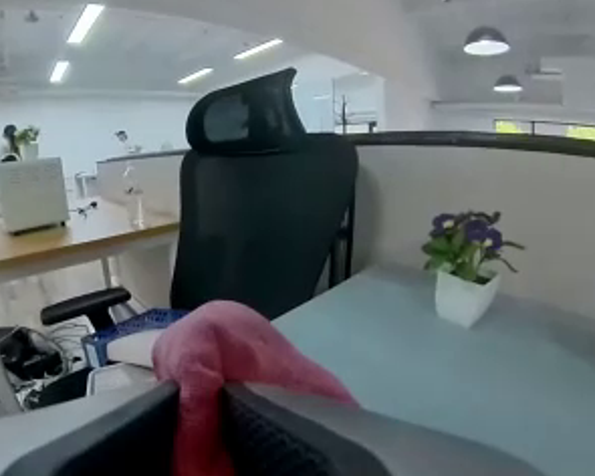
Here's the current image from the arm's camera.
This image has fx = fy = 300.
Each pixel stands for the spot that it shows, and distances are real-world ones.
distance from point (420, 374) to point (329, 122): 529 centimeters.
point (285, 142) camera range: 59 centimeters.
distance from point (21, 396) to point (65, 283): 146 centimeters.
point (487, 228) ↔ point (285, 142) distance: 38 centimeters.
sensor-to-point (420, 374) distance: 32 centimeters.
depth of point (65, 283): 199 centimeters.
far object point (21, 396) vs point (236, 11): Point (236, 11).
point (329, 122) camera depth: 515 centimeters.
